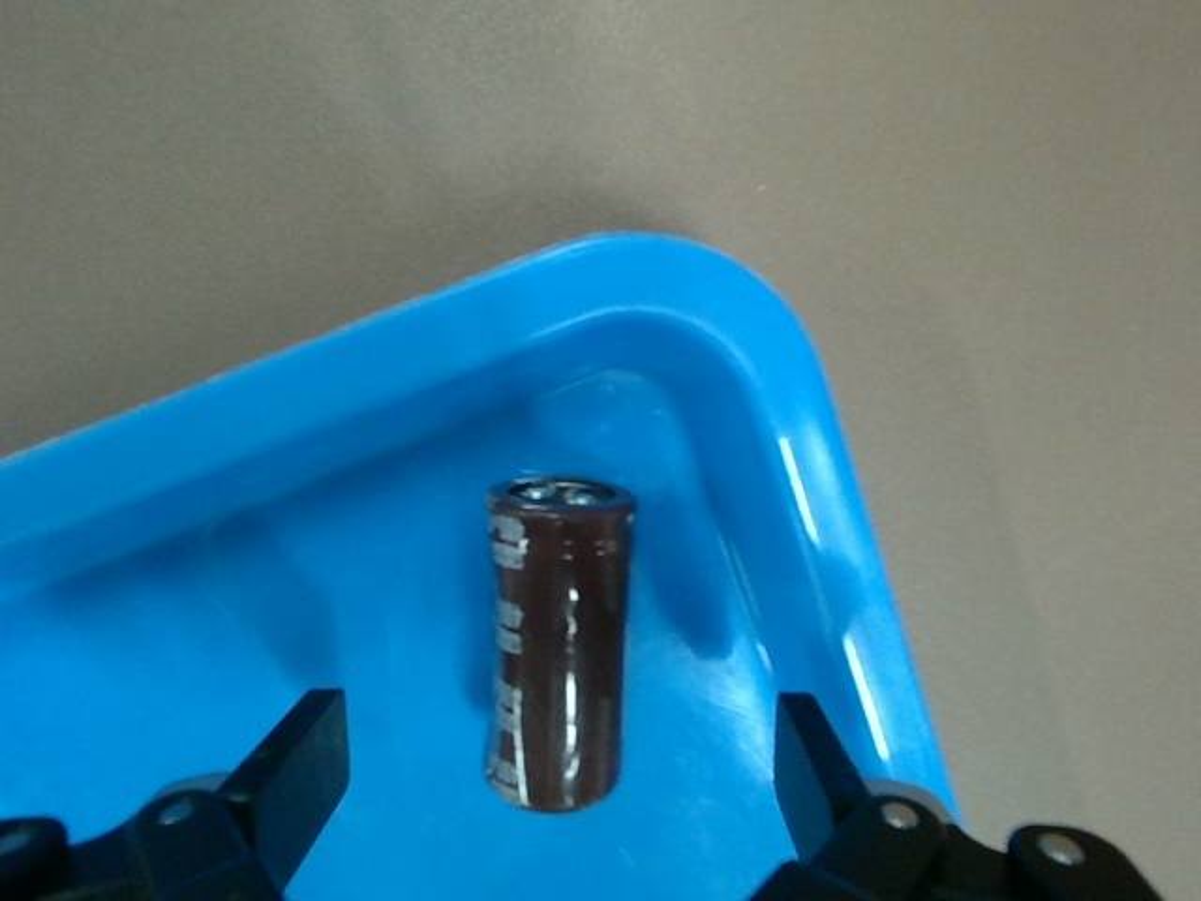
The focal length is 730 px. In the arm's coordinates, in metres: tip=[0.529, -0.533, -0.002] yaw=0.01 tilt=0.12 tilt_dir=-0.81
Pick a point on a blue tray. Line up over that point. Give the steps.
Blue tray: pixel (265, 535)
Spot straight below the gripper: (560, 733)
Error right in the image ≈ -0.061 m
Error up in the image ≈ 0.048 m
Image right, in the arm's axes = (cos(yaw), sin(yaw)) = (cos(0.01), sin(0.01)) = (1.000, 0.010)
Image up, in the arm's axes = (-sin(yaw), cos(yaw)) = (-0.010, 1.000)
Move = error right * image right + error up * image up = -0.061 * (1.000, 0.010) + 0.048 * (-0.010, 1.000) = (-0.061, 0.047) m
Goal = tip + move = (0.529, -0.533) + (-0.061, 0.047) = (0.468, -0.486) m
Distance to move = sqrt((-0.061)^2 + 0.047^2) = 0.077 m
Already lined up (within 0.02 m)? 0.077 >= 0.02, so no
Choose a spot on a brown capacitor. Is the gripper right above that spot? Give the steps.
Brown capacitor: pixel (560, 530)
Spot straight below the gripper: (560, 733)
Error right in the image ≈ 0.001 m
Error up in the image ≈ 0.054 m
Image right, in the arm's axes = (cos(yaw), sin(yaw)) = (cos(0.01), sin(0.01)) = (1.000, 0.010)
Image up, in the arm's axes = (-sin(yaw), cos(yaw)) = (-0.010, 1.000)
Move = error right * image right + error up * image up = 0.001 * (1.000, 0.010) + 0.054 * (-0.010, 1.000) = (0.000, 0.054) m
Goal = tip + move = (0.529, -0.533) + (0.000, 0.054) = (0.529, -0.479) m
Distance to move = sqrt(0.000^2 + 0.054^2) = 0.054 m
Lined up (within 0.02 m)? 0.054 >= 0.02, so no
